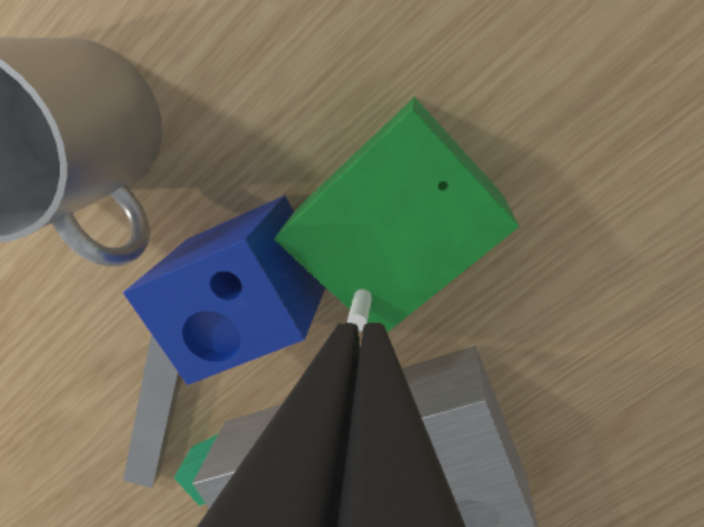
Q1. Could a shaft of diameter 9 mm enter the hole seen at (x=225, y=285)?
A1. Yes.

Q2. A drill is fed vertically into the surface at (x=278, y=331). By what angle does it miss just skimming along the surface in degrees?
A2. About 90°.

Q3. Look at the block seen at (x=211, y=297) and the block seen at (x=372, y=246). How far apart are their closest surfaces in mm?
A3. About 4 mm.

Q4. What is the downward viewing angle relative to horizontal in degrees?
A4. About 65°.

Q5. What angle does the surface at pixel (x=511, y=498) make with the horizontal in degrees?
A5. About 0°.

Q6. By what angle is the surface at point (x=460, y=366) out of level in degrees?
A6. About 90°.

